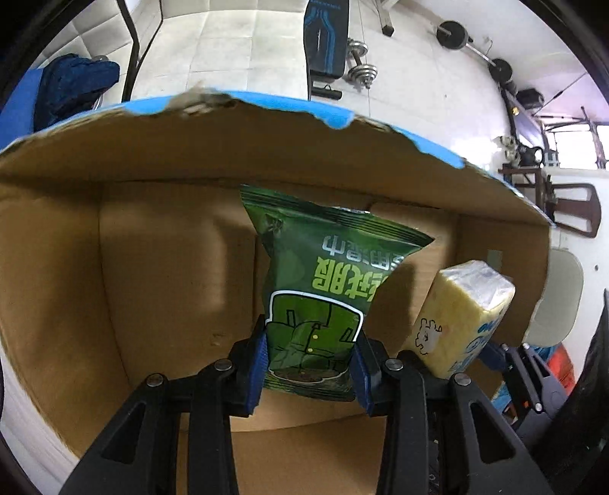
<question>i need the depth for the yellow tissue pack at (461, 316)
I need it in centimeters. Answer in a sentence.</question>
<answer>The yellow tissue pack at (461, 316) has a depth from the camera of 9.4 centimetres.</answer>
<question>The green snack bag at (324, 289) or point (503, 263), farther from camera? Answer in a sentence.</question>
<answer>Of the green snack bag at (324, 289) and point (503, 263), the one sitting further away is point (503, 263).</answer>
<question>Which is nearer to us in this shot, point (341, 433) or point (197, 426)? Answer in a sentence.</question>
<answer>Checking point (341, 433) against point (197, 426), the one with less depth is point (197, 426).</answer>
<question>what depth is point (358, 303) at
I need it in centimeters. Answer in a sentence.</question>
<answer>From where the picture was taken, point (358, 303) is about 8.8 centimetres away.</answer>
